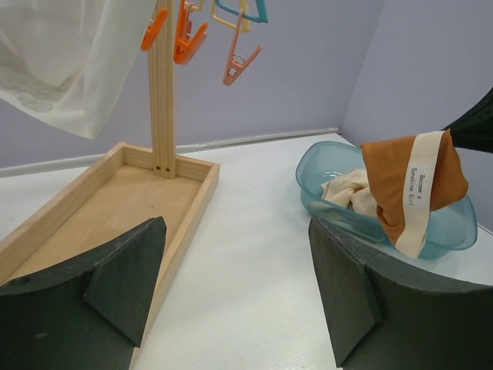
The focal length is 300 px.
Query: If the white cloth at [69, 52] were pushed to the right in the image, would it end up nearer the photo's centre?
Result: Yes
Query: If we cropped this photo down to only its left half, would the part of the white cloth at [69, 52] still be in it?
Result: Yes
